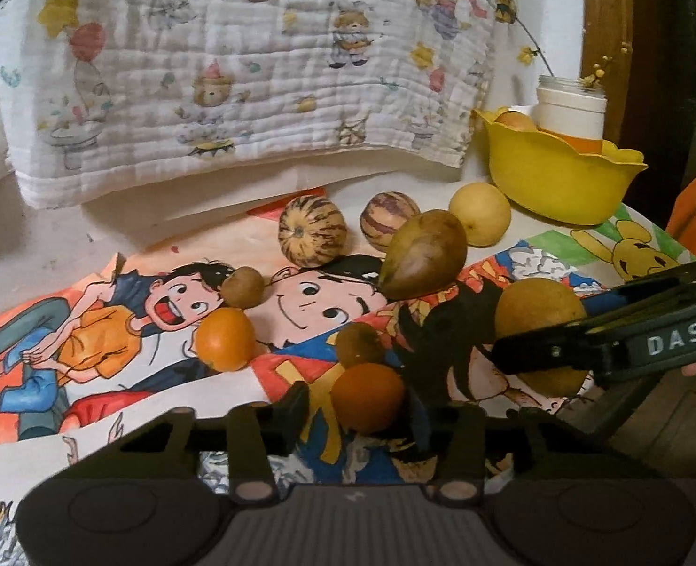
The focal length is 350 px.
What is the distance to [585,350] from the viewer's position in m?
0.100

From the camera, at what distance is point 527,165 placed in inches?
11.99

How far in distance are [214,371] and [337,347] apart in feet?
0.234

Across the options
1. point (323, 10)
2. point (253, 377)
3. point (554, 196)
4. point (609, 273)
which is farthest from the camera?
point (554, 196)

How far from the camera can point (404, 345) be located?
0.200m

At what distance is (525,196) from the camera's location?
0.332 m

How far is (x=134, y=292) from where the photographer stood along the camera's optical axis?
236 mm

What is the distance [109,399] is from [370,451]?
150 millimetres

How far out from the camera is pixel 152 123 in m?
0.185

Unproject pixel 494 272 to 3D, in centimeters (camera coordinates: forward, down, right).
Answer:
(25.8, -1.0, 11.5)

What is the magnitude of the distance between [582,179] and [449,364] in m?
0.243

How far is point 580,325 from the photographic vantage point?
0.108m

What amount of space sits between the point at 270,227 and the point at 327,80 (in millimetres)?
139

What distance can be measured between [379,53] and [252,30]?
0.373 feet

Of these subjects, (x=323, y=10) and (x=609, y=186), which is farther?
(x=609, y=186)

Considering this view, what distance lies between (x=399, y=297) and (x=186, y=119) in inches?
7.57

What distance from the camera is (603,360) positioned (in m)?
0.091

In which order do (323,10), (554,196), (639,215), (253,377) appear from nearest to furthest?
(253,377) → (323,10) → (554,196) → (639,215)

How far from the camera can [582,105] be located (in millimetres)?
260

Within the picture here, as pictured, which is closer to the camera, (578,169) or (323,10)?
(323,10)

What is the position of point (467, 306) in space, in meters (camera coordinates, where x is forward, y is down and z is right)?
(0.224, 0.015, 0.080)

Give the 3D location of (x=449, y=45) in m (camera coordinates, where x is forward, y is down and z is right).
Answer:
(0.277, -0.238, 0.098)

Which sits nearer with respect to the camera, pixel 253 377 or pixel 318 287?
pixel 253 377
